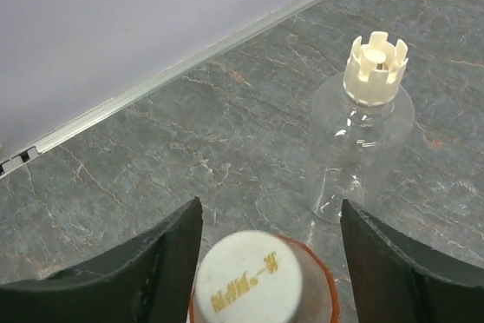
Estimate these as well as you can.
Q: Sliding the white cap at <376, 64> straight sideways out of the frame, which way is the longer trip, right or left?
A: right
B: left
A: B
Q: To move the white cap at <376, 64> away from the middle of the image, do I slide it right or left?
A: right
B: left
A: A
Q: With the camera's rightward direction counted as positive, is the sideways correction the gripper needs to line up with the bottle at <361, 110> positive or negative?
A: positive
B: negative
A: A
